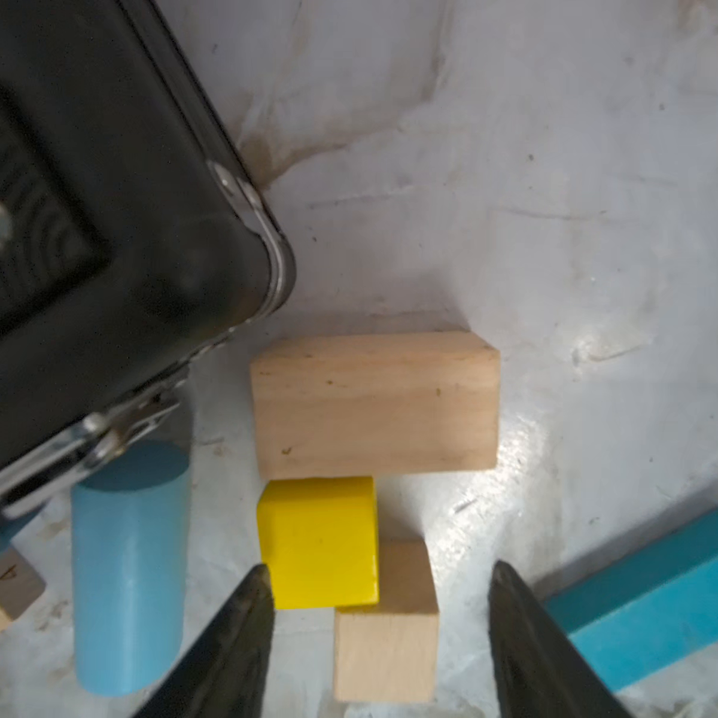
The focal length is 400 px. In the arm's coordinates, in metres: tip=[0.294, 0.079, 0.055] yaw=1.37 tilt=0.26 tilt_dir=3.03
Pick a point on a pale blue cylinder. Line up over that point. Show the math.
Pale blue cylinder: pixel (130, 560)
Where the gripper would land: (385, 552)
Error right in the image: about -0.069 m
Error up in the image: about -0.003 m
Image right, in the arm's axes = (cos(yaw), sin(yaw)) = (cos(1.37), sin(1.37)) = (0.199, 0.980)
Image up, in the arm's axes = (-sin(yaw), cos(yaw)) = (-0.980, 0.199)
Move = error right * image right + error up * image up = -0.069 * (0.199, 0.980) + (-0.003) * (-0.980, 0.199) = (-0.011, -0.068) m
Goal = tip + move = (0.294, 0.079) + (-0.011, -0.068) = (0.283, 0.011) m
Distance to move = sqrt((-0.011)^2 + (-0.068)^2) = 0.069 m
Lined up before moving (within 0.02 m)? 0.069 >= 0.02, so no
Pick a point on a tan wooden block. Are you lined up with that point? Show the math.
Tan wooden block: pixel (375, 404)
Where the gripper would land: (385, 552)
Error right in the image: about -0.002 m
Error up in the image: about 0.039 m
Image right, in the arm's axes = (cos(yaw), sin(yaw)) = (cos(1.37), sin(1.37)) = (0.199, 0.980)
Image up, in the arm's axes = (-sin(yaw), cos(yaw)) = (-0.980, 0.199)
Move = error right * image right + error up * image up = -0.002 * (0.199, 0.980) + 0.039 * (-0.980, 0.199) = (-0.039, 0.006) m
Goal = tip + move = (0.294, 0.079) + (-0.039, 0.006) = (0.255, 0.085) m
Distance to move = sqrt((-0.039)^2 + 0.006^2) = 0.039 m
Lined up (within 0.02 m)? 0.039 >= 0.02, so no
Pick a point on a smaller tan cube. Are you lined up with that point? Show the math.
Smaller tan cube: pixel (385, 628)
Where the gripper would land: (385, 552)
Error right in the image: about 0.000 m
Error up in the image: about -0.021 m
Image right, in the arm's axes = (cos(yaw), sin(yaw)) = (cos(1.37), sin(1.37)) = (0.199, 0.980)
Image up, in the arm's axes = (-sin(yaw), cos(yaw)) = (-0.980, 0.199)
Move = error right * image right + error up * image up = 0.000 * (0.199, 0.980) + (-0.021) * (-0.980, 0.199) = (0.021, -0.004) m
Goal = tip + move = (0.294, 0.079) + (0.021, -0.004) = (0.315, 0.075) m
Distance to move = sqrt(0.021^2 + (-0.004)^2) = 0.021 m
Lined up (within 0.02 m)? 0.021 >= 0.02, so no
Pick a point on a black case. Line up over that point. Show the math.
Black case: pixel (2, 249)
Where the gripper would land: (385, 552)
Error right in the image: about -0.052 m
Error up in the image: about 0.071 m
Image right, in the arm's axes = (cos(yaw), sin(yaw)) = (cos(1.37), sin(1.37)) = (0.199, 0.980)
Image up, in the arm's axes = (-sin(yaw), cos(yaw)) = (-0.980, 0.199)
Move = error right * image right + error up * image up = -0.052 * (0.199, 0.980) + 0.071 * (-0.980, 0.199) = (-0.080, -0.037) m
Goal = tip + move = (0.294, 0.079) + (-0.080, -0.037) = (0.214, 0.042) m
Distance to move = sqrt((-0.080)^2 + (-0.037)^2) = 0.088 m
Lined up before moving (within 0.02 m)? 0.088 >= 0.02, so no
